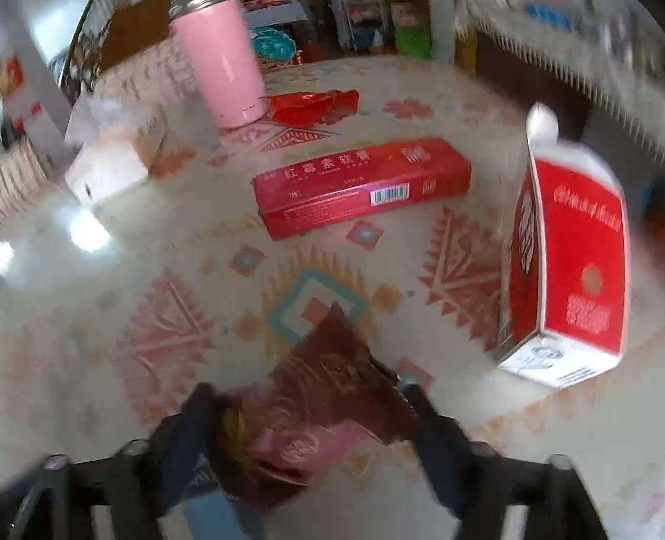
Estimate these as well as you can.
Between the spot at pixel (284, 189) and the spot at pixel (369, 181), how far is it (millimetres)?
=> 48 millimetres
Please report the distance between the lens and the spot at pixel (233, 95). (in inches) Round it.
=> 10 inches
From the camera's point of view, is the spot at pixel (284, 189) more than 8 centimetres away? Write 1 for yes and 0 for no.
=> 1
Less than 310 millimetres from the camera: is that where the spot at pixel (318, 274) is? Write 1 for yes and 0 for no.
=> 1
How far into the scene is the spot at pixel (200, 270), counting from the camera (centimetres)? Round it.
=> 17 centimetres
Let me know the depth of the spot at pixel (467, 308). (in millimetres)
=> 136 millimetres
